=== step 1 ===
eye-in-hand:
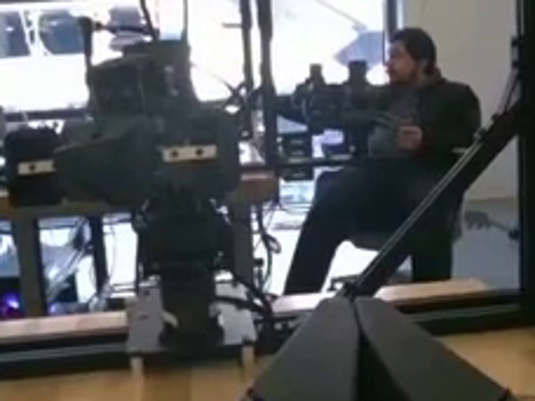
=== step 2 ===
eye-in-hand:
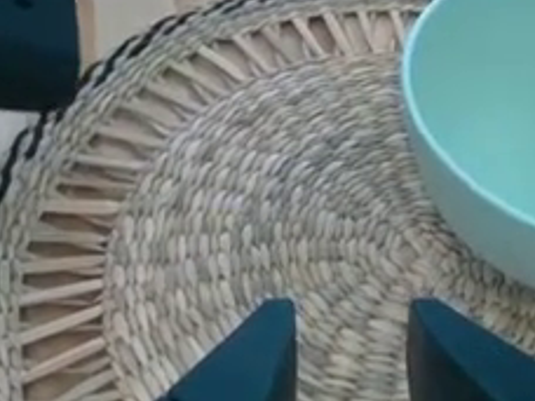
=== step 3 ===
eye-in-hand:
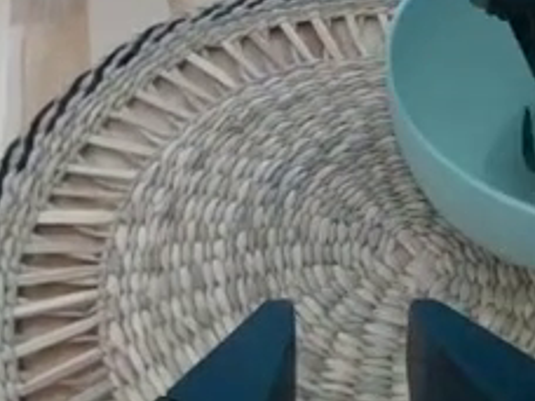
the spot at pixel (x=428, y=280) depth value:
30.3 centimeters
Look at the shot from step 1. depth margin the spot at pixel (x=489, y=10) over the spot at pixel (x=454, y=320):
348.3 centimeters
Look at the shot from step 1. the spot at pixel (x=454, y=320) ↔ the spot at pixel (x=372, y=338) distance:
71.6 centimeters
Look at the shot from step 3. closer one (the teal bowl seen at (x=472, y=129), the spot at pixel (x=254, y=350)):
the spot at pixel (x=254, y=350)
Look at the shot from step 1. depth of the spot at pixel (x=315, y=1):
425.6 centimeters
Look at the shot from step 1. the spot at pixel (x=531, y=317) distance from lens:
77.8 centimeters
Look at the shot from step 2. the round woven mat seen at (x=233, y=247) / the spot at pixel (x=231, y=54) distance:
11.9 centimeters
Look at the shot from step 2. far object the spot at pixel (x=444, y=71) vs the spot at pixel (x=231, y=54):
the spot at pixel (x=231, y=54)
